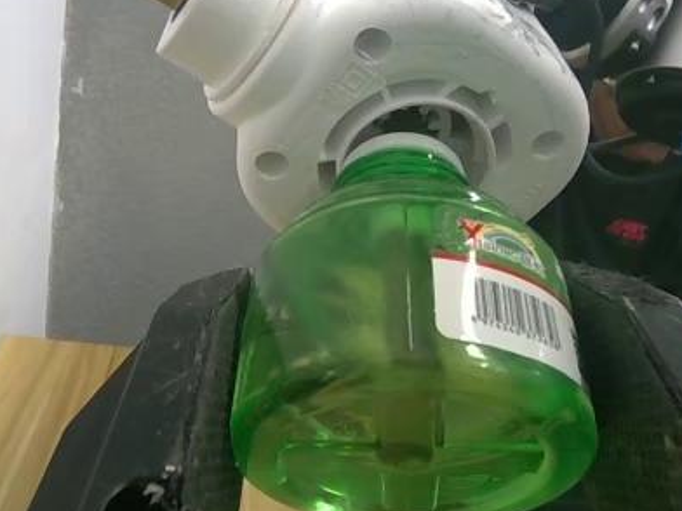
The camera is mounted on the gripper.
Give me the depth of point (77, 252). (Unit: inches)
28.5in.
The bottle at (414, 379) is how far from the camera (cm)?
6.6cm.
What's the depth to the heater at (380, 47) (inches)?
4.0in.
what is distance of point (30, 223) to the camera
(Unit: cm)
61.1cm.
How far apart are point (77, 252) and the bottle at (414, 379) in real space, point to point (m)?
0.718m.
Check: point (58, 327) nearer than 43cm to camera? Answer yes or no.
No.
